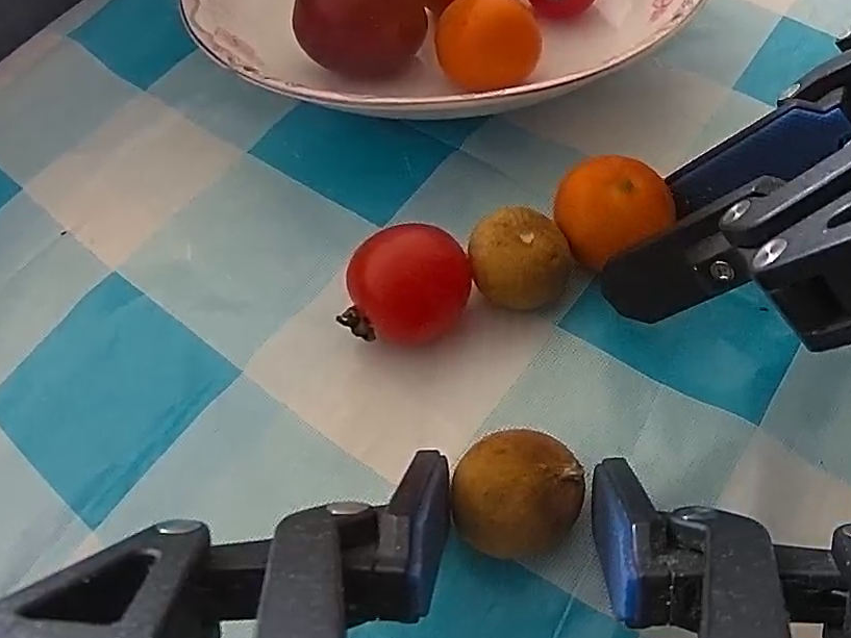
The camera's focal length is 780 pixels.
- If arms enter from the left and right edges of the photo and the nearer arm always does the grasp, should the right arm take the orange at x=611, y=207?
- yes
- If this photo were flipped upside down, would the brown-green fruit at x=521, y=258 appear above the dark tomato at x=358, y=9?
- yes
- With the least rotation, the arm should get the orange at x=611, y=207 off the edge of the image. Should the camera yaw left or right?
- left
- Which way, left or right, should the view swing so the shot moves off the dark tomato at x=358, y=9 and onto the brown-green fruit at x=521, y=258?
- right
